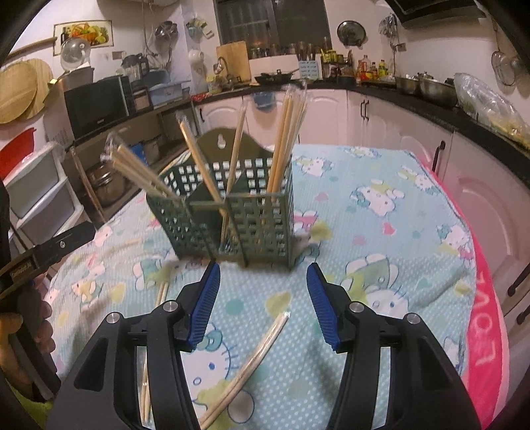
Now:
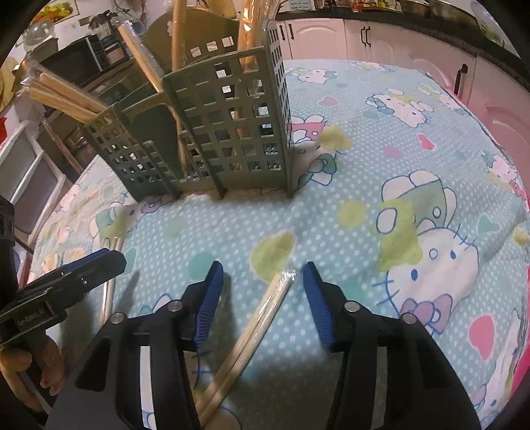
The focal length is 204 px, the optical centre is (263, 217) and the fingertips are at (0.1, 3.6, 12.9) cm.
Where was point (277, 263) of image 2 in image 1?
[281, 307]
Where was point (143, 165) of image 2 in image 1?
[194, 237]
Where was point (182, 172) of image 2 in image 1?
[220, 246]
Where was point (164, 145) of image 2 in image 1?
[211, 225]
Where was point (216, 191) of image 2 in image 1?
[243, 262]
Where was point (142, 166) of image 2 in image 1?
[191, 237]
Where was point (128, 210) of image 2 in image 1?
[173, 264]
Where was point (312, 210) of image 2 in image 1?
[302, 279]
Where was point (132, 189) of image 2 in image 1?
[177, 250]
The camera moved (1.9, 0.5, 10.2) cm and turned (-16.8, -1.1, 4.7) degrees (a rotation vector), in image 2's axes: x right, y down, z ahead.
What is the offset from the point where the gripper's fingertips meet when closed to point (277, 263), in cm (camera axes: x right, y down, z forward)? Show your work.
In image 1: (281, 307)
Lens distortion: too large to triangulate
Depth ≈ 12.3 cm
Right of the camera = (x - centre x) × depth / focal length = (277 - 263) × 12.3 / 204 = 0.8 cm
Down from the camera = (y - centre y) × depth / focal length = (263 - 217) × 12.3 / 204 = 2.8 cm
Offset = (right, down, depth) - fingertips = (0.8, 2.8, 12.3) - (0.1, 3.6, 12.9) = (0.7, -0.8, -0.6) cm
Between the fingers? yes
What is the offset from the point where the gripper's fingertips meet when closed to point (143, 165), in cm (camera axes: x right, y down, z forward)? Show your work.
In image 1: (194, 237)
Lens distortion: too large to triangulate
Depth ≈ 15.4 cm
Right of the camera ≈ -10.7 cm
Down from the camera ≈ -4.7 cm
Offset = (right, down, depth) - fingertips = (-10.7, -4.7, 15.4) - (0.1, 3.6, 12.9) = (-10.8, -8.3, 2.5) cm
Between the fingers? no
